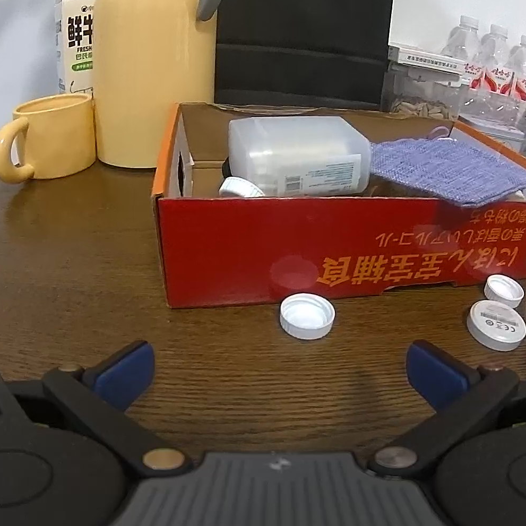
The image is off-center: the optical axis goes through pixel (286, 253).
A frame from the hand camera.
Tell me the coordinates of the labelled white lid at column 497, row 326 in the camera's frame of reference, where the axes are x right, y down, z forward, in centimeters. (13.1, 4.9, 21.3)
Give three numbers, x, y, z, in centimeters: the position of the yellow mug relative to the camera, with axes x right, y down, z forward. (-23.4, -12.0, 34.9)
